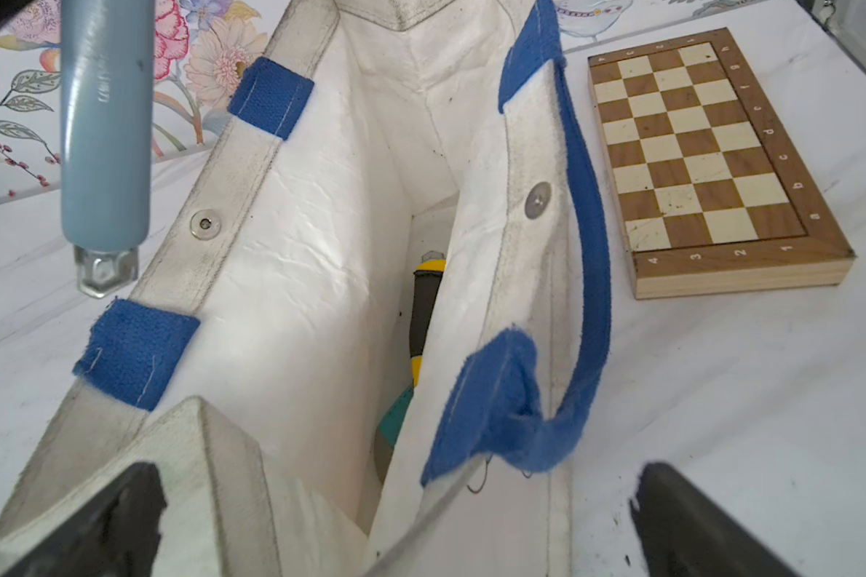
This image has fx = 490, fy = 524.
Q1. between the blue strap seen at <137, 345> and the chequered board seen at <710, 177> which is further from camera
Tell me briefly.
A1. The chequered board is the farther one.

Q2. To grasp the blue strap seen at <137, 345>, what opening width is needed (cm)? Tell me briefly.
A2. Probably around 3.6 centimetres.

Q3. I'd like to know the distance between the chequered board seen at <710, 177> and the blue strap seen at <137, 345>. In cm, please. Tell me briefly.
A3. I get 38.1 centimetres.

